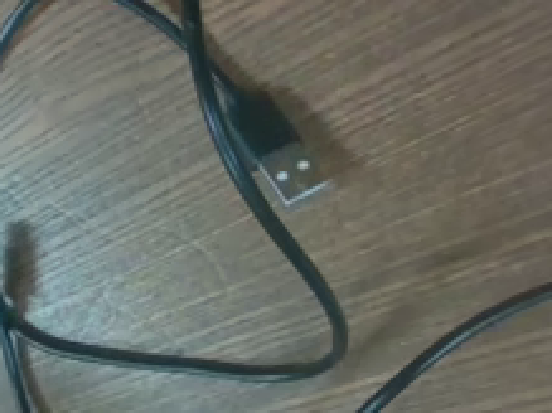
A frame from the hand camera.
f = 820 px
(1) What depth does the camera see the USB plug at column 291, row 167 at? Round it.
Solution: 0.21 m
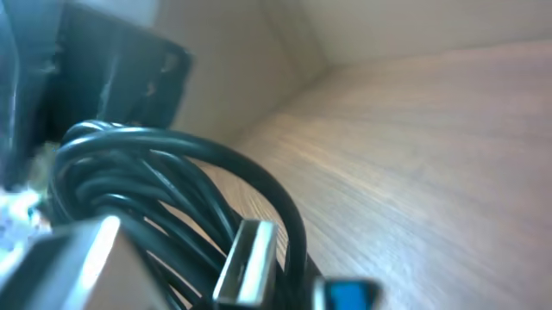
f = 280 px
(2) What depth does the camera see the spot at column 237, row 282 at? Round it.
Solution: 0.06 m
